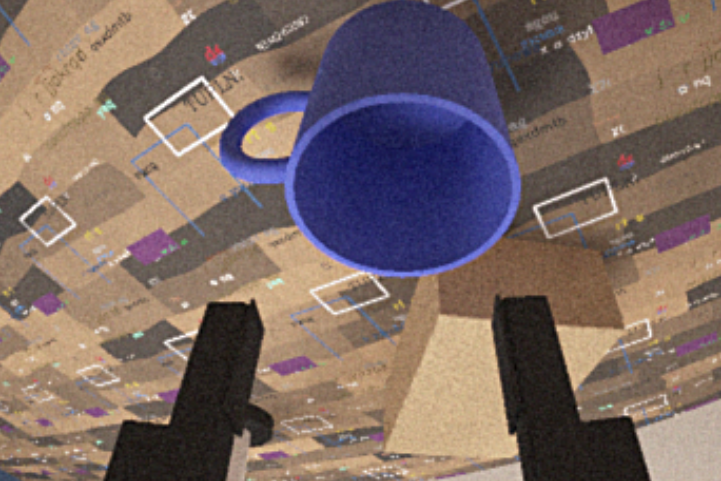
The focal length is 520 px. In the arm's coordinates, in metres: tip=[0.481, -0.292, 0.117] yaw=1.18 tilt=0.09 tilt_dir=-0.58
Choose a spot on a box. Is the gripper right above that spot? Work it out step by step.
Box: at (462, 349)
Going straight down, the gripper lands at: (389, 72)
Error right in the image ≈ 0.037 m
Error up in the image ≈ -0.142 m
Image right, in the arm's axes = (cos(yaw), sin(yaw)) = (cos(1.18), sin(1.18)) = (0.381, 0.925)
Image up, in the arm's axes = (-sin(yaw), cos(yaw)) = (-0.925, 0.381)
Move = error right × image right + error up × image up = 0.037 × (0.381, 0.925) + (-0.142) × (-0.925, 0.381) = (0.145, -0.020) m
Goal = tip + move = (0.481, -0.292) + (0.145, -0.020) = (0.626, -0.312) m
Distance to move = √(0.145² + (-0.020)²) = 0.146 m
Lined up (within 0.02 m)? 0.146 ≥ 0.02, so no
